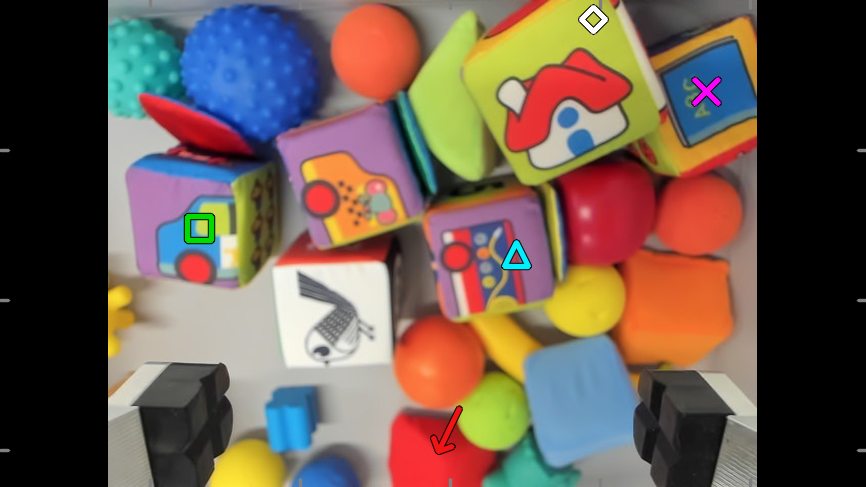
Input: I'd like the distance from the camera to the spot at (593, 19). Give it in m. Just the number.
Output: 0.233
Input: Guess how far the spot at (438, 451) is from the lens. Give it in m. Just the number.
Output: 0.421
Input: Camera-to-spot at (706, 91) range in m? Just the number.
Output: 0.313
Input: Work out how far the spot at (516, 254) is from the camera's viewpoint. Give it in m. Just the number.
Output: 0.342
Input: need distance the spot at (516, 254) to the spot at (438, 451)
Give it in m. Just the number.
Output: 0.188
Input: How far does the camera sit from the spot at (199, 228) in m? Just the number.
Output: 0.334
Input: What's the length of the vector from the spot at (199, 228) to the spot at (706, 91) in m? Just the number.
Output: 0.327
